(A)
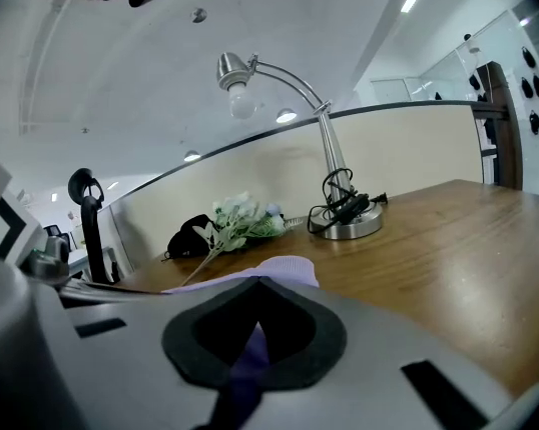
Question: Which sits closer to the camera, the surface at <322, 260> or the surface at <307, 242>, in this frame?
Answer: the surface at <322, 260>

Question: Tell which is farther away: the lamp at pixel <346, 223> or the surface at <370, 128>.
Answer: the surface at <370, 128>

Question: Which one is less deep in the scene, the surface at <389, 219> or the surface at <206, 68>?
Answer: the surface at <389, 219>

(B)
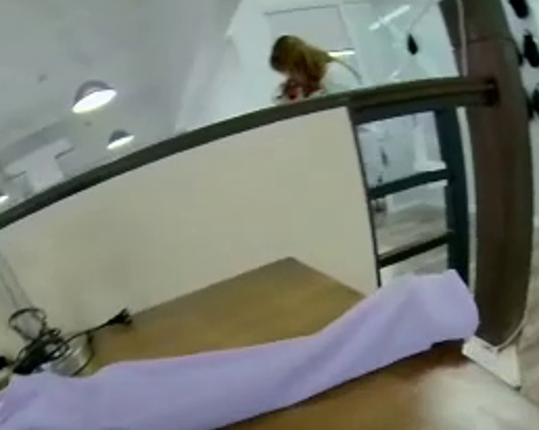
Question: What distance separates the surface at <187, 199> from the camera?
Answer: roughly 0.567 meters

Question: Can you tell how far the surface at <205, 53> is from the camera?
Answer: roughly 3.485 meters

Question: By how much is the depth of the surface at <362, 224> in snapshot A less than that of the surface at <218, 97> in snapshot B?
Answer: 3.689 meters

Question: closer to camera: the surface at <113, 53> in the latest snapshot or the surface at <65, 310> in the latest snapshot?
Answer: the surface at <65, 310> in the latest snapshot

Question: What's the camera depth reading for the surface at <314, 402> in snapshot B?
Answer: roughly 0.236 meters

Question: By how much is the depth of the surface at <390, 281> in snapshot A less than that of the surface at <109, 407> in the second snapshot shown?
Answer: 0.119 meters

